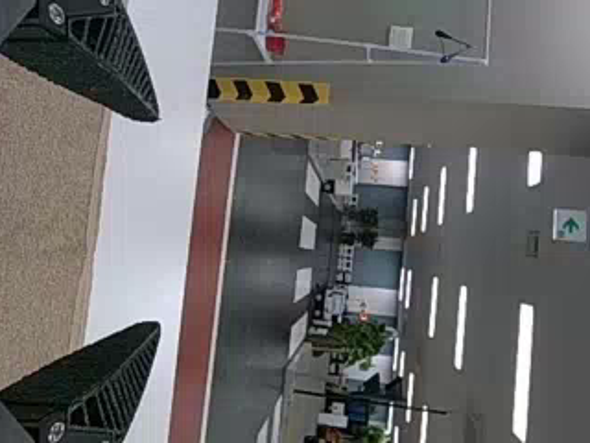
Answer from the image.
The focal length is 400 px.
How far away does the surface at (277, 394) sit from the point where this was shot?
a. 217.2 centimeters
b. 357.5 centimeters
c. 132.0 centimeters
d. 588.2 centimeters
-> d.
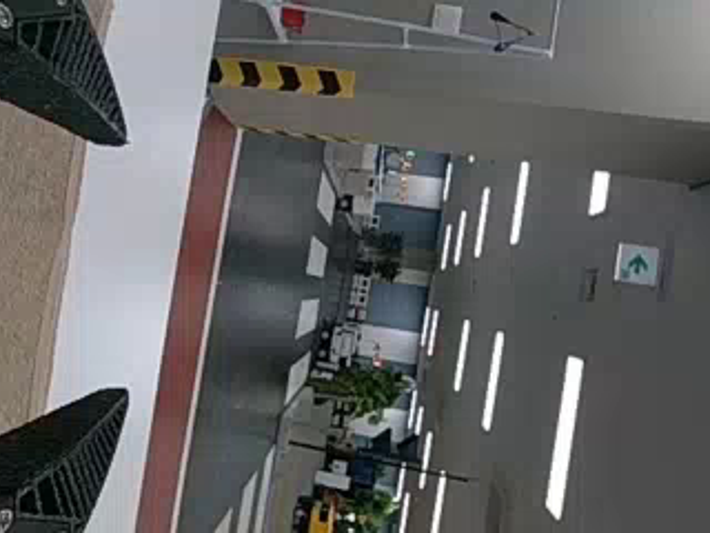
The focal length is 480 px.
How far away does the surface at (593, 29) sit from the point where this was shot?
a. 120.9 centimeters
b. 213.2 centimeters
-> b.
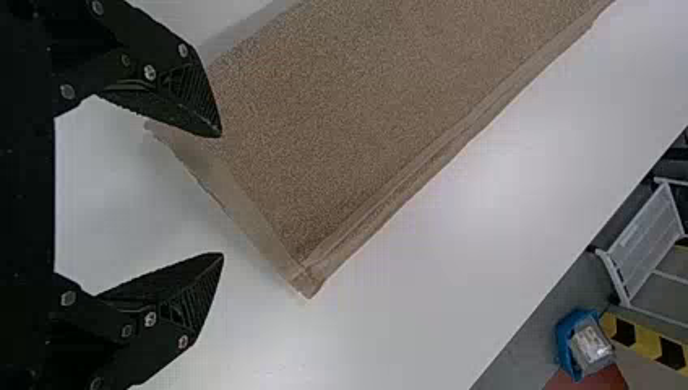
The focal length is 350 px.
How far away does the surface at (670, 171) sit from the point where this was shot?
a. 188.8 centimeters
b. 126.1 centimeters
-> a.
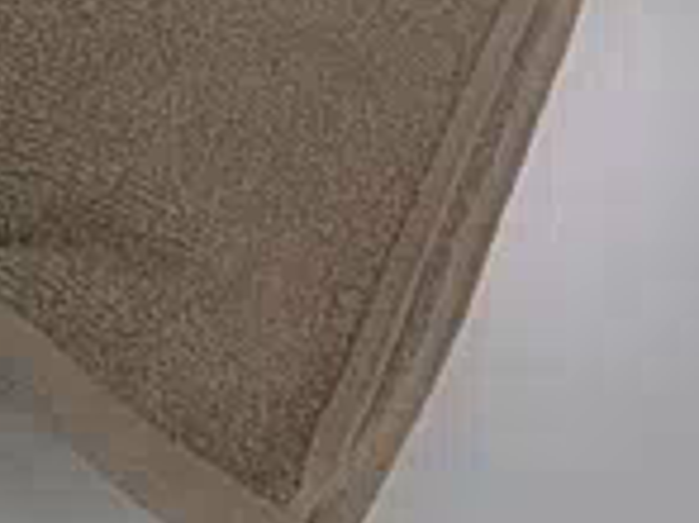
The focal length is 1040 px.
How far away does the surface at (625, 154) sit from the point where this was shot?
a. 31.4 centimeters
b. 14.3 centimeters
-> a.
